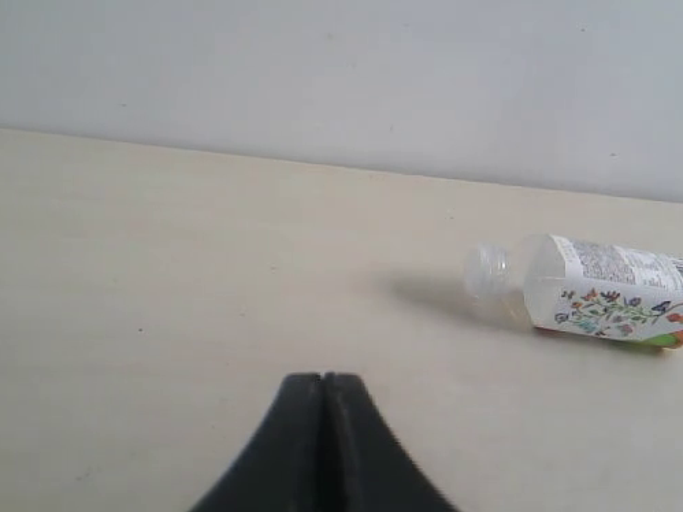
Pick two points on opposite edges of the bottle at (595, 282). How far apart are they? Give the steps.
Actual size ≈ 6.8 cm
Edges: (586, 334), (602, 245)
Apparent size = sqrt((602 - 586)^2 + (334 - 245)^2) = 90 px
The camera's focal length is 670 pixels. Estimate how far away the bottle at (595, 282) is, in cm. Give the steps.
Depth = focal length * actual size / apparent size = 670 * 6.8 / 90 = 50.6 cm
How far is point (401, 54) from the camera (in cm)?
60.6
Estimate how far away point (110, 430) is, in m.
0.366
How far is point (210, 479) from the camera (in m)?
0.354
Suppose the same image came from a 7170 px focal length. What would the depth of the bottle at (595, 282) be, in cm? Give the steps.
Depth = focal length * actual size / apparent size = 7170 * 6.8 / 90 = 541.7 cm
